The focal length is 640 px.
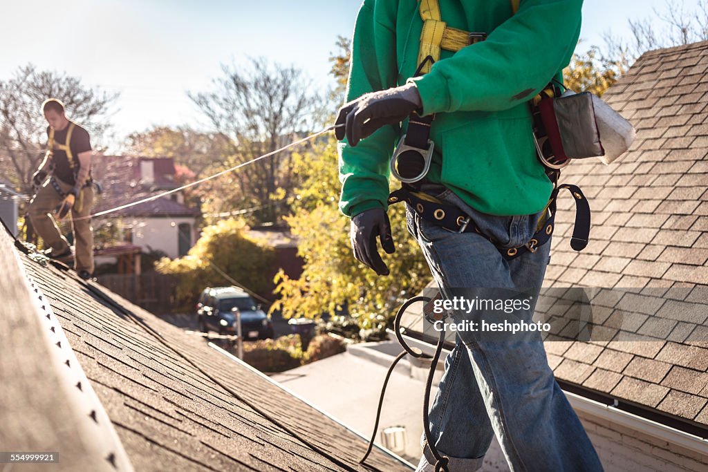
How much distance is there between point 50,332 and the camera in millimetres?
958

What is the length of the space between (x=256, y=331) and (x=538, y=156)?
1760 cm

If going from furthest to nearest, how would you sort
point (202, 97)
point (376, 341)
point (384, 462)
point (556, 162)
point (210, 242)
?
point (202, 97) > point (210, 242) > point (376, 341) > point (384, 462) > point (556, 162)

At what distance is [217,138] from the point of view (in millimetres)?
32781

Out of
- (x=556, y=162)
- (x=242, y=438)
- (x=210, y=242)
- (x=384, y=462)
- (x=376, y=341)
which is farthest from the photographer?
(x=210, y=242)

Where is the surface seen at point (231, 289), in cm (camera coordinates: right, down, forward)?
(-393, 171, 2053)

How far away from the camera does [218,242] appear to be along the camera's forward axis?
24.6m

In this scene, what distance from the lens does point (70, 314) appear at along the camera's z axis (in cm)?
173

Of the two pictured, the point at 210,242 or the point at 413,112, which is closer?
the point at 413,112

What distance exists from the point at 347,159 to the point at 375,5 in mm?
474

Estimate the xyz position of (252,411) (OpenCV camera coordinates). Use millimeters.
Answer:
(-336, 582, 2113)

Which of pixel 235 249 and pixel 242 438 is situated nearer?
pixel 242 438

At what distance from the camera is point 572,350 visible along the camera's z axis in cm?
360

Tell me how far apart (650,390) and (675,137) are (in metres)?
2.08

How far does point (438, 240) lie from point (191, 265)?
2390 centimetres

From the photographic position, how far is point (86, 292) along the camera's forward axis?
327cm

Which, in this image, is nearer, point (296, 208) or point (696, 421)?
point (696, 421)

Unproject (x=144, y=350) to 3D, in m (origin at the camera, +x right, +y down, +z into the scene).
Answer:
(-0.67, 0.37, 2.05)

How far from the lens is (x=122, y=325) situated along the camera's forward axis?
251cm

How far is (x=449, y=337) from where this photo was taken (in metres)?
3.84

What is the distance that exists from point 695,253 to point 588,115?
2155mm

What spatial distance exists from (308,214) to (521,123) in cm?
1186

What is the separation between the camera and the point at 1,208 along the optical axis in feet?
19.8
